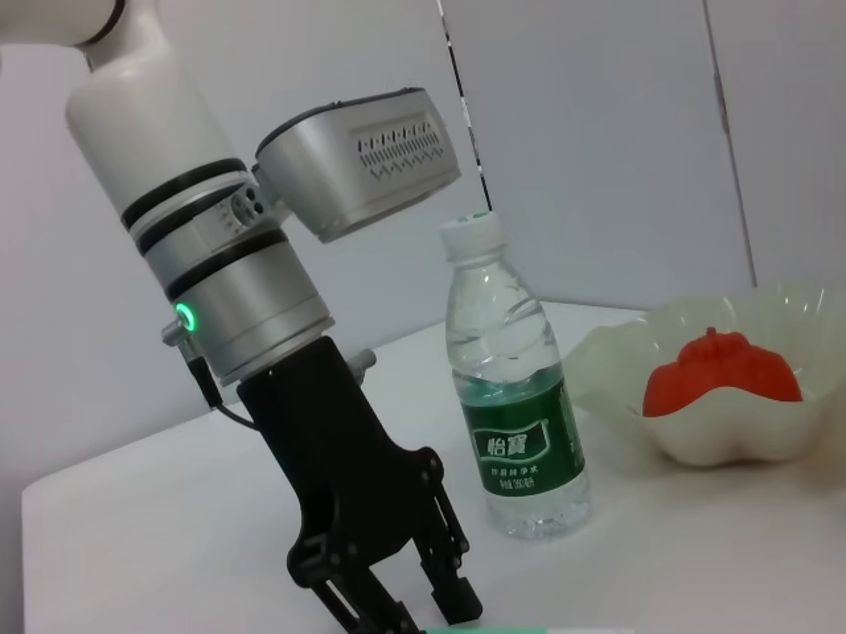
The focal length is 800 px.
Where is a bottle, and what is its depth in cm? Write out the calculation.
Position in the image: (509, 396)
Edge pixels: (469, 218), (548, 537)
Size in pixels = √((548 − 469)² + (537 − 218)²) = 329 px
Real size ≈ 17.7 cm
Depth = focal length × real size / size in pixels = 800 × 17.7 / 329 = 43.0 cm
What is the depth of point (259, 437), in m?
0.759
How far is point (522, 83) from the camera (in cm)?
85.9
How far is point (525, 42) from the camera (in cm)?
83.1
